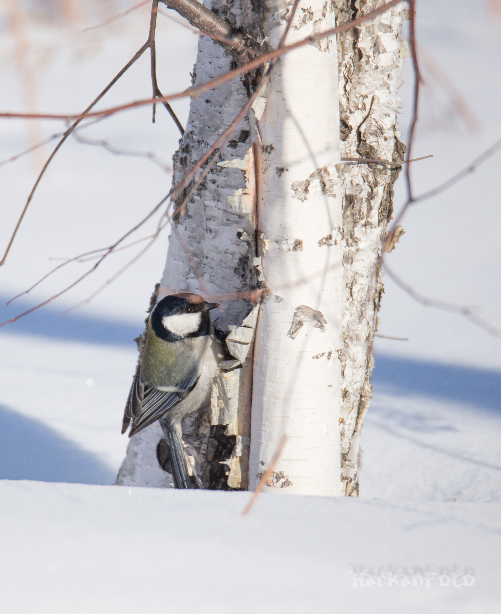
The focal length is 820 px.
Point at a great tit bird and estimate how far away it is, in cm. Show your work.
Pixel: (173, 373)
Edge pixels: (175, 485), (186, 292)
Apparent size = sqrt((186 - 175)^2 + (485 - 292)^2) = 193 px
Physical size: about 11.7 cm
Distance from the camera = focal length * physical size / apparent size = 820 * 11.7 / 193 = 49.7 cm
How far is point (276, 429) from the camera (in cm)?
42.5
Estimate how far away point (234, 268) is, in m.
0.464
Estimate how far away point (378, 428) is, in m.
0.631
